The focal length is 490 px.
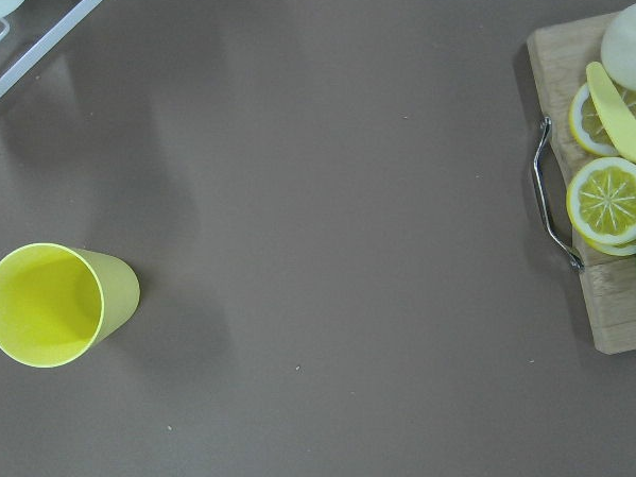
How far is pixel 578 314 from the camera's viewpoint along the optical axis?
366mm

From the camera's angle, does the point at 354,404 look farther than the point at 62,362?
Yes

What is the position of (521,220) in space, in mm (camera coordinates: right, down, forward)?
(151, -13, 369)

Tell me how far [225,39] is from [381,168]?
15.5cm

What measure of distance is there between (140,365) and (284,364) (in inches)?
4.35

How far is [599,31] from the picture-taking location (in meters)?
0.351

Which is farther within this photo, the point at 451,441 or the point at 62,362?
the point at 451,441

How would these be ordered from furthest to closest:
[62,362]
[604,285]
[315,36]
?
[315,36] → [604,285] → [62,362]

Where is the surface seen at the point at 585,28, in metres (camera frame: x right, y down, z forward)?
(0.190, -0.149, 0.352)

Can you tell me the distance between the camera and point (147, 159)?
1.247ft

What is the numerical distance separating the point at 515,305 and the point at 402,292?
8.4 cm

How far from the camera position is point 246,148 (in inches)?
14.85

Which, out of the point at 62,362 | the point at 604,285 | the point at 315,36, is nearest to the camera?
the point at 62,362

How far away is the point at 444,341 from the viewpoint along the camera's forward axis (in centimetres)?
37.0

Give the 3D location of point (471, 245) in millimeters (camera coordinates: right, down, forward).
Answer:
(115, 6, 370)

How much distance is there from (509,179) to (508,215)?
27 millimetres

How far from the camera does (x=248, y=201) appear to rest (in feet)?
1.235

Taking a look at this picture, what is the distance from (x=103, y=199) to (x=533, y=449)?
376 mm

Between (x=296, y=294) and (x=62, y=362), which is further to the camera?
(x=296, y=294)

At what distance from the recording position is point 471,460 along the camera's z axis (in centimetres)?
36.8

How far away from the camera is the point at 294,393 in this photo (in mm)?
373

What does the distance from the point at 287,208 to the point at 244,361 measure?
12.1 cm

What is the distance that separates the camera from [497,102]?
371 mm
